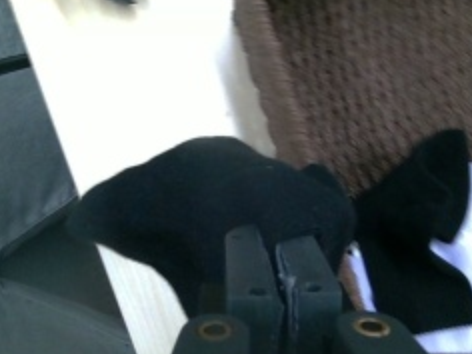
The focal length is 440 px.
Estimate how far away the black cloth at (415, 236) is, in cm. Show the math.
Actual size ≈ 13.9 cm
Opposite edges: (410, 155), (421, 330)
Apparent size = √((421 − 410)² + (330 − 155)²) = 175 px
Depth = focal length × actual size ÷ apparent size = 440 × 13.9 ÷ 175 = 34.9 cm
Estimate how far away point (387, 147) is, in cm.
37.5
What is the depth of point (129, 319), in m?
0.39
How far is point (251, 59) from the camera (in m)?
0.36
